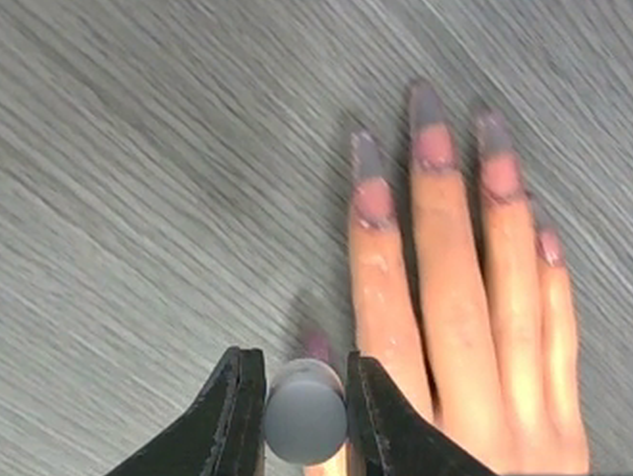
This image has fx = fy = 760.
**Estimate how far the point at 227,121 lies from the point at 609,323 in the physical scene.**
I get 5.3 in.

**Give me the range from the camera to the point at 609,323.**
That's 9.2 in.

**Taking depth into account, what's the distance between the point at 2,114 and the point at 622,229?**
My estimate is 6.8 in.

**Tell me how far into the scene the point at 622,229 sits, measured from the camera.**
8.7 in, roughly.

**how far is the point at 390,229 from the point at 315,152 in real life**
1.1 in

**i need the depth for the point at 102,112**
7.4 in or so.

